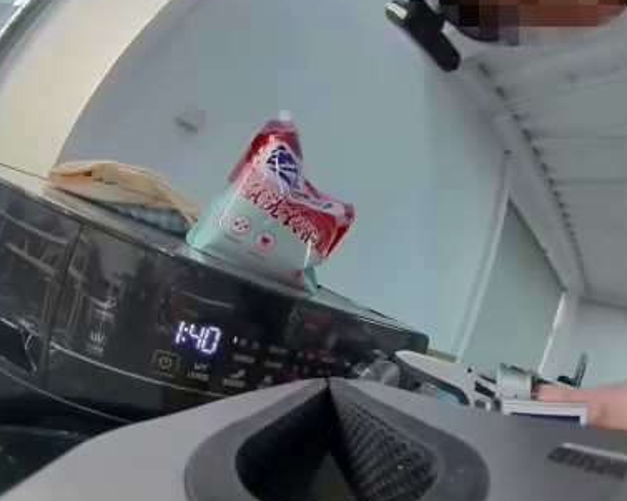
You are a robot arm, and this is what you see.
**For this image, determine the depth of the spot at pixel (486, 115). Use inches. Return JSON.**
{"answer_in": 60.0}

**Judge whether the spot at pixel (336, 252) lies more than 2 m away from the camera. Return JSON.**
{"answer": false}

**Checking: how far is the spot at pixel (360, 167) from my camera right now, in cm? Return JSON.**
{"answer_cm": 112.3}

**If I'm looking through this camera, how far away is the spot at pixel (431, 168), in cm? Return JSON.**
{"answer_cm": 132.3}

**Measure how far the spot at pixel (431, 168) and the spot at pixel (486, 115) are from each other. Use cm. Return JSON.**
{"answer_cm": 84.7}

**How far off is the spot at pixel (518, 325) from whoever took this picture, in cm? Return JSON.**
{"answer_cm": 238.0}

